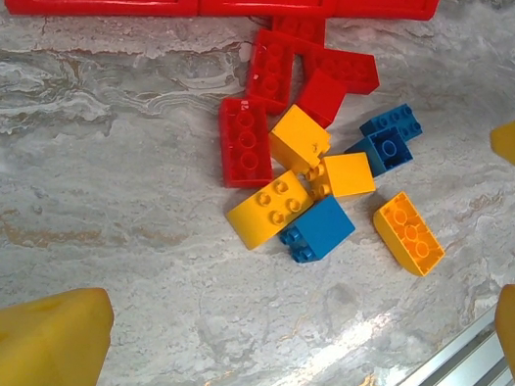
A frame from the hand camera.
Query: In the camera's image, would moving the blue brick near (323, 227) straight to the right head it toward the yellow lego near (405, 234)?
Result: yes
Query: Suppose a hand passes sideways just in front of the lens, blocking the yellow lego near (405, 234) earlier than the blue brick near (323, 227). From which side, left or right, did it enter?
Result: right
